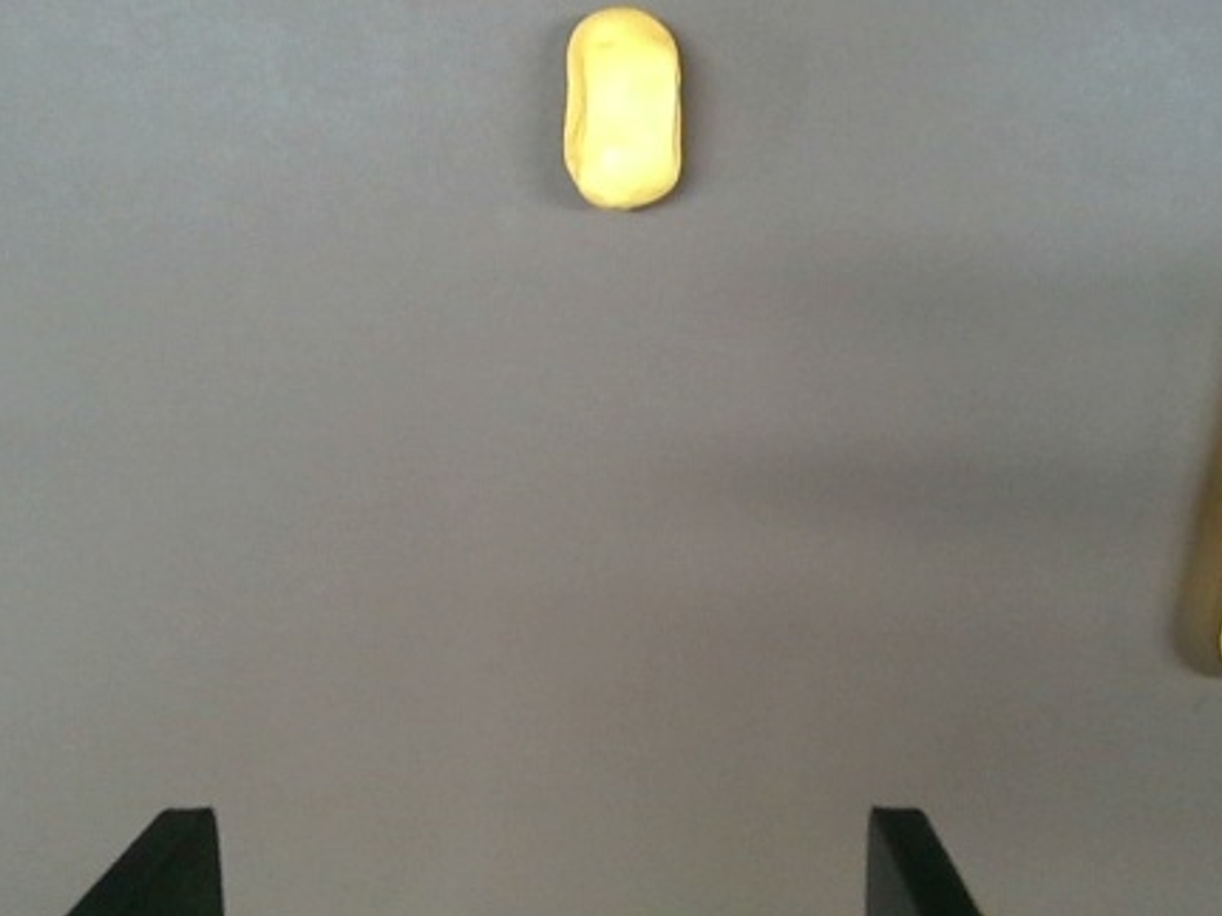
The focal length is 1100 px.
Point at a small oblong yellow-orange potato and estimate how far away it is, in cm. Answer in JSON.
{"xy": [622, 120], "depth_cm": 50.5}
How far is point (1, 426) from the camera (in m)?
0.607
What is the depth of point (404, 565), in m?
0.624
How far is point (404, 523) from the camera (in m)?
0.617
